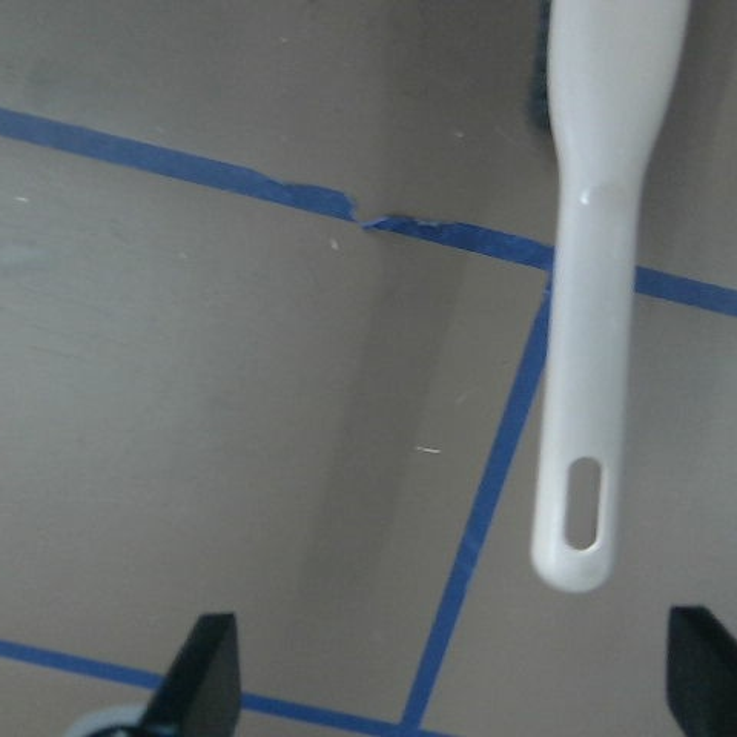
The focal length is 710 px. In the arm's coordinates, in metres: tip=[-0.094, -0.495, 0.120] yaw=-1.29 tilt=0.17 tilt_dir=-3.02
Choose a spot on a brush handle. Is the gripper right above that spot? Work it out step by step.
Brush handle: pixel (613, 57)
Where the gripper would land: (435, 429)
Gap right in the picture ~ 0.048 m
Gap up in the picture ~ 0.130 m
Picture right, in the arm's axes = (cos(yaw), sin(yaw)) = (cos(-1.29), sin(-1.29)) = (0.277, -0.961)
Picture up, in the arm's axes = (-sin(yaw), cos(yaw)) = (0.961, 0.277)
Move = gap right * picture right + gap up * picture up = 0.048 * (0.277, -0.961) + 0.130 * (0.961, 0.277) = (0.138, -0.010) m
Target = tip + move = (-0.094, -0.495) + (0.138, -0.010) = (0.044, -0.505) m
Length of the move = sqrt(0.138**2 + (-0.010)**2) = 0.138 m
Lined up (within 0.02 m)? 0.138 >= 0.02, so no
